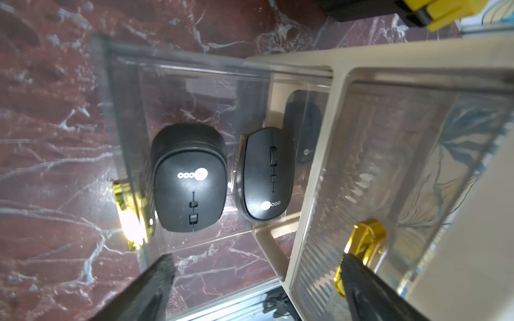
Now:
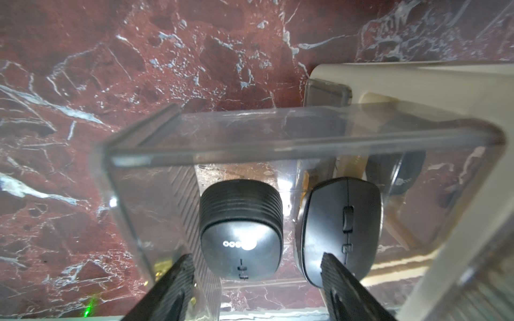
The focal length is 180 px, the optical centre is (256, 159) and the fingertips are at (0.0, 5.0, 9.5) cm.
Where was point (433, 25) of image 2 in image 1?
[303, 44]
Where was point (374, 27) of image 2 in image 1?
[265, 39]
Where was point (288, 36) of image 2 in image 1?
[199, 35]
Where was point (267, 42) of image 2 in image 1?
[180, 37]
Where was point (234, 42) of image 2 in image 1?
[148, 32]
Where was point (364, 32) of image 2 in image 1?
[258, 41]
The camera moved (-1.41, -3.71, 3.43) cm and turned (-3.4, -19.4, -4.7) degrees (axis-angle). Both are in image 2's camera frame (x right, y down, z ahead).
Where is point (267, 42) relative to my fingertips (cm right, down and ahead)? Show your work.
In image 1: (180, 37)
Lens distortion: small, but non-square pixels can throw off triangulation
Estimated depth ≈ 16.7 cm
Right of the camera ≈ 1.0 cm
Down from the camera ≈ -10.2 cm
From the fingertips = (right, down, depth) - fingertips = (1.0, -10.2, 16.7) - (0.0, 5.0, 9.5) = (1.0, -15.2, 7.2) cm
Between the fingers? no
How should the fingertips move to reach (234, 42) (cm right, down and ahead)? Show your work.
In image 1: (148, 32)
Lens distortion: small, but non-square pixels can throw off triangulation
Estimated depth ≈ 16.3 cm
Right of the camera ≈ -2.0 cm
Down from the camera ≈ -10.0 cm
From the fingertips = (right, down, depth) - fingertips = (-2.0, -10.0, 16.3) - (0.0, 5.0, 9.5) = (-2.0, -15.0, 6.8) cm
Between the fingers? no
